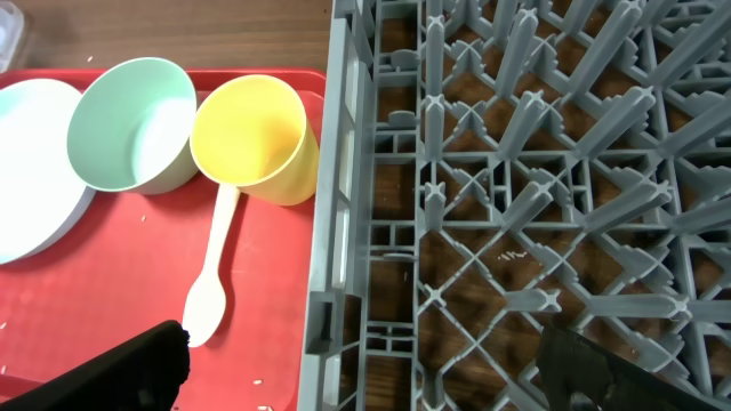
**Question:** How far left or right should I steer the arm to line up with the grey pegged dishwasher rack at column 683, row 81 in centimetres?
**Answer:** I'd say 22.5 cm right.

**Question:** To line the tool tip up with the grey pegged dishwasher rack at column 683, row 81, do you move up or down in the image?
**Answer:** Needs to go up.

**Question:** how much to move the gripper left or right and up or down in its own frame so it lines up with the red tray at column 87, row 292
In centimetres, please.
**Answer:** Move the gripper 23.7 cm left and 12.9 cm down.

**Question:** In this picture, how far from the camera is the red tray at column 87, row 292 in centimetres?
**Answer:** It's roughly 31.6 cm from the lens.

